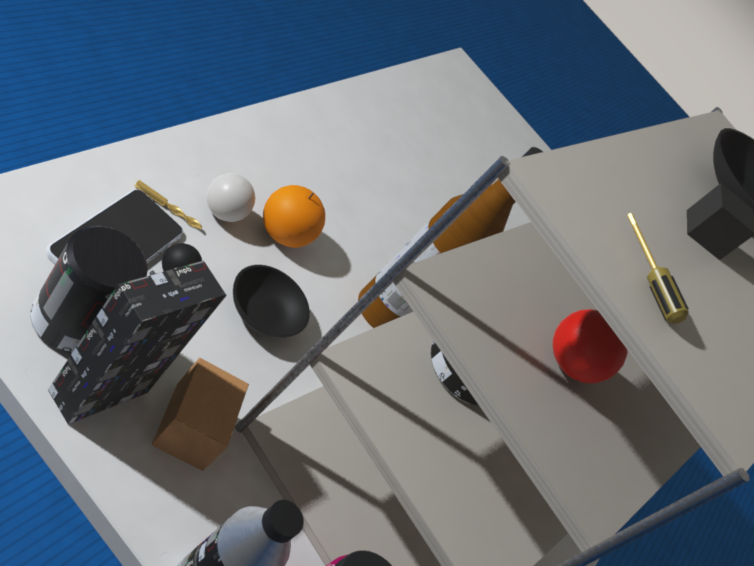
Prompt: How far back from the lens is pixel (94, 295)?
A: 129.6 cm B: 78.4 cm C: 214.0 cm
Response: B

Prompt: How far is pixel (500, 136) from me, looking through this camera?
A: 100.3 cm B: 158.5 cm
Response: B

Prompt: Say whether the bottle near (250, 538) is located less than 40 cm from the camera that shot this.
A: Yes B: No
Response: B

Prompt: I need to know if the can near (84, 284) is closer than 30 cm to the camera.
A: No B: Yes
Response: A

Prompt: Give an estimate of the distance between the can near (84, 284) and the box near (201, 415).
A: 10.8 cm B: 16.0 cm
Response: B

Prompt: Which one is closer to the lens, pixel (404, 231) or the box near (201, 415), in this image?
A: the box near (201, 415) B: pixel (404, 231)
Response: A

Prompt: As seen in the photo, which lies farther from the camera: pixel (561, 404) or pixel (165, 178)?
A: pixel (165, 178) B: pixel (561, 404)
Response: A

Prompt: Distance from pixel (404, 231) to the bottle near (250, 538)?
A: 122.8 cm B: 33.3 cm C: 17.3 cm D: 64.0 cm
Response: D

